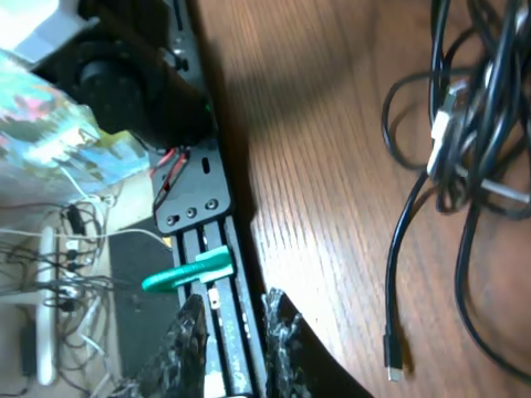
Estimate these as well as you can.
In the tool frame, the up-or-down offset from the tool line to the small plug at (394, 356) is 10.9 centimeters down.
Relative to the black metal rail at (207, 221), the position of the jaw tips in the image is lower.
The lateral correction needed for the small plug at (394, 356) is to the right.
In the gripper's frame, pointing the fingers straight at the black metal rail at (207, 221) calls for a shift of 1.7 centimeters left and 6.5 centimeters down.
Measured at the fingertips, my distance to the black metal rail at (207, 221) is 19.2 centimeters.
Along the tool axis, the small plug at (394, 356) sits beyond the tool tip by 8.8 centimeters.
